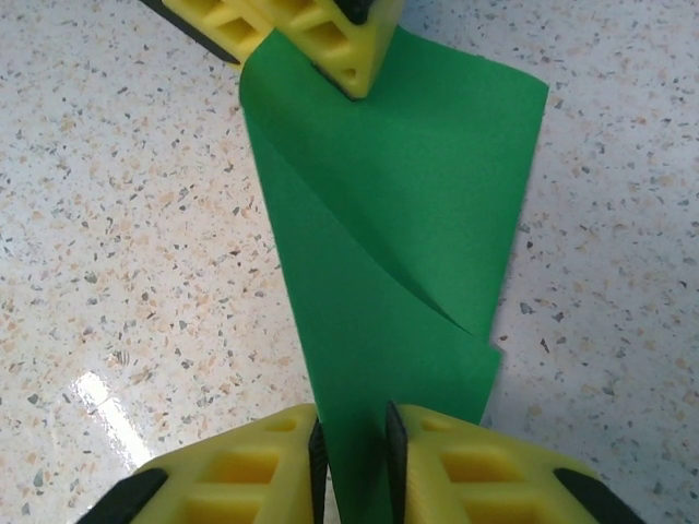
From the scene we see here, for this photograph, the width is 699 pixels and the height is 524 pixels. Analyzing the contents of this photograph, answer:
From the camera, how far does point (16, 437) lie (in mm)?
126

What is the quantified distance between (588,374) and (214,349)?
0.366 ft

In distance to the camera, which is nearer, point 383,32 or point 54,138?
point 383,32

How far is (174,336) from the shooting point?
0.438 feet

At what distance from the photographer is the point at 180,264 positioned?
5.56 inches

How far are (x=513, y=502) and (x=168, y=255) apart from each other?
0.408ft

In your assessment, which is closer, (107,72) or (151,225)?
(151,225)

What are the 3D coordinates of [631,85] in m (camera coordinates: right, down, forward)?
(0.103, -0.066, 0.155)

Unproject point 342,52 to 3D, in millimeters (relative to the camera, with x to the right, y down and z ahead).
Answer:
(-2, -55, 110)

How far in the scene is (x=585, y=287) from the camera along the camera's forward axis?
132 millimetres

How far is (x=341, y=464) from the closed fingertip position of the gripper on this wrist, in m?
0.015

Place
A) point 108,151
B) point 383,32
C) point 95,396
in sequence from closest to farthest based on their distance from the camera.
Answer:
1. point 383,32
2. point 95,396
3. point 108,151

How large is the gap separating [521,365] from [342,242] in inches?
2.51

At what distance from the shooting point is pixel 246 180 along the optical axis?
0.150 m

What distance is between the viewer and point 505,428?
0.394 feet

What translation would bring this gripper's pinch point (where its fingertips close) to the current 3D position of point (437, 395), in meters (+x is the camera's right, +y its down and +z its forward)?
(0.023, 0.002, 0.028)

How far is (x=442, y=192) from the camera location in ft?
0.459

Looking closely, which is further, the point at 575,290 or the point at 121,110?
the point at 121,110

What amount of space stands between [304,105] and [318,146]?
0.013m

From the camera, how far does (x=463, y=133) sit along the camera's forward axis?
147mm

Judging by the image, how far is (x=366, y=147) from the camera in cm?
14.1

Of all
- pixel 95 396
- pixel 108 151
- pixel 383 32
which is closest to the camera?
pixel 383 32

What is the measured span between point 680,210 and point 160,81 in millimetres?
193

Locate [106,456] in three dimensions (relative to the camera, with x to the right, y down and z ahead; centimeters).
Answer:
(-7.1, 5.5, 12.3)

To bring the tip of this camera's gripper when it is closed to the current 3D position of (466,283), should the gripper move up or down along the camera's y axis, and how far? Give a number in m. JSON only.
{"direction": "up", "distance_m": 0.029}

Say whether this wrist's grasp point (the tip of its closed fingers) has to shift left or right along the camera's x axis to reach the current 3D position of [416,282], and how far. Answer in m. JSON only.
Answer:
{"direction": "right", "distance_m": 0.019}

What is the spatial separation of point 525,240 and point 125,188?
13.9 cm
